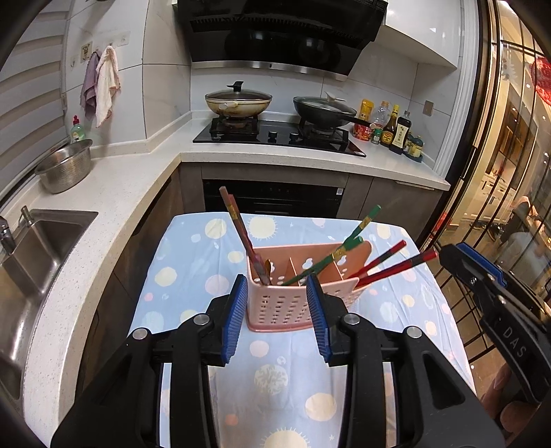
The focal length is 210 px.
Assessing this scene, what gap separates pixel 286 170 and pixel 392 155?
660 mm

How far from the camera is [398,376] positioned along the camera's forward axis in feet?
0.175

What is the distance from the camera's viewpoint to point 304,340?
313 mm

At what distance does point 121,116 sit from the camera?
572mm

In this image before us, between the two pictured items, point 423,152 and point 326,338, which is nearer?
point 326,338

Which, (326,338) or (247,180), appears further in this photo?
(247,180)

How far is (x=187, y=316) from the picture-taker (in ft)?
1.034

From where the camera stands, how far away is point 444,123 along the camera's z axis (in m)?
0.814

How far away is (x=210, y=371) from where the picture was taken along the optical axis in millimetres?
250

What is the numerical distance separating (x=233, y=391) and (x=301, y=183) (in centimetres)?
74.7

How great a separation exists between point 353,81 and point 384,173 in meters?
0.702

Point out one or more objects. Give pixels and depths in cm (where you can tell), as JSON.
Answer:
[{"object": "blue spotted cloth", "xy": [193, 269], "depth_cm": 39.2}, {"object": "steel bowl", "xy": [65, 169]}, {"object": "sink", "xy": [38, 248]}, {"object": "pink slotted utensil basket", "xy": [296, 303], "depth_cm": 26.2}]

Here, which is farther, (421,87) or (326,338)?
(421,87)

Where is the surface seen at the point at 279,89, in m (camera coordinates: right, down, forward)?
(0.017, -0.788, 1.071)

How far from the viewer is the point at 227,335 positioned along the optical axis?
0.240 ft

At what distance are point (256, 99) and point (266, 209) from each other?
489mm

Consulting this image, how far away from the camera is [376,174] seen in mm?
810

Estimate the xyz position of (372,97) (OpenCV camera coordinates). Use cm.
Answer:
(62.8, -82.1, 109.7)
